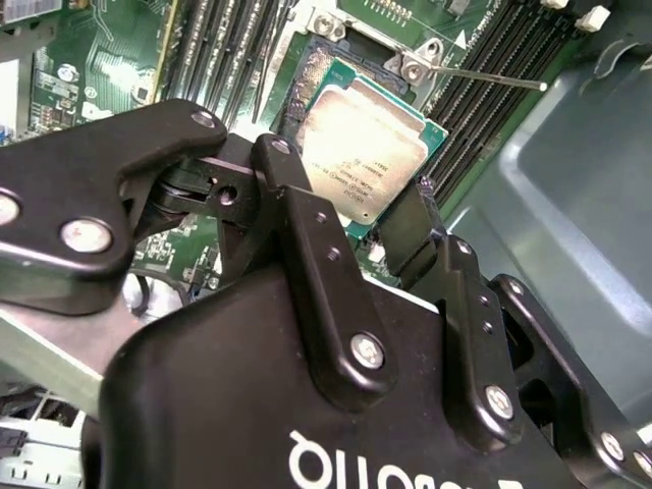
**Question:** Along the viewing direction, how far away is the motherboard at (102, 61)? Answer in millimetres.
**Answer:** 184 millimetres.

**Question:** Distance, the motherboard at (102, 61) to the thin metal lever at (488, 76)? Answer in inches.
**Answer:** 6.6 inches.

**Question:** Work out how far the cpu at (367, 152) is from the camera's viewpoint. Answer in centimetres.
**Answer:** 14.4 centimetres.

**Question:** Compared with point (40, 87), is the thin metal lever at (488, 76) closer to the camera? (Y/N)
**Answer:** Y.

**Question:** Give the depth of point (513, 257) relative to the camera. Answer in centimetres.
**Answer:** 18.7 centimetres.

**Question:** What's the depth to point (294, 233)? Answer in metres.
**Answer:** 0.084 metres.

